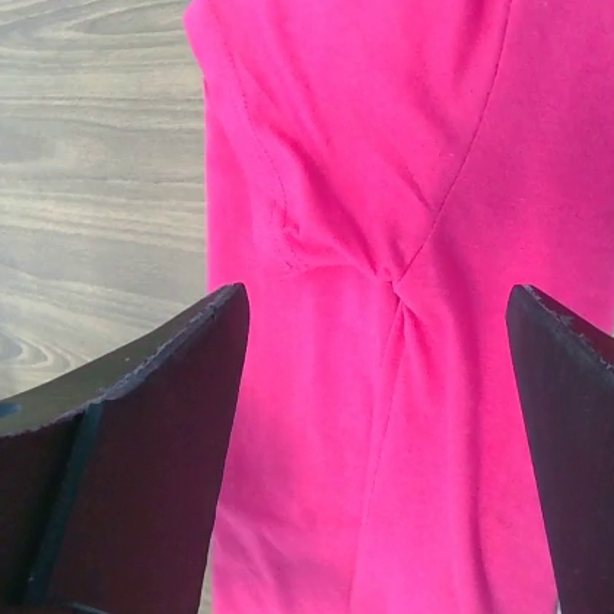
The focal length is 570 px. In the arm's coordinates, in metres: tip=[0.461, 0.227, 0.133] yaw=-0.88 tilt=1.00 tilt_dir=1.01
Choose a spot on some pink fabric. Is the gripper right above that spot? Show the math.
Pink fabric: pixel (428, 117)
Spot straight below the gripper: (465, 310)
Gap right in the picture ≈ -0.014 m
Gap up in the picture ≈ 0.082 m
Picture right, in the arm's axes = (cos(yaw), sin(yaw)) = (cos(-0.88), sin(-0.88)) = (0.637, -0.771)
Picture up, in the arm's axes = (-sin(yaw), cos(yaw)) = (0.771, 0.637)
Move = gap right * picture right + gap up * picture up = -0.014 * (0.637, -0.771) + 0.082 * (0.771, 0.637) = (0.054, 0.063) m
New position = tip + move = (0.461, 0.227) + (0.054, 0.063) = (0.515, 0.290) m
Length of the move = sqrt(0.054^2 + 0.063^2) = 0.083 m
Lined up (within 0.02 m)? 0.083 >= 0.02, so no
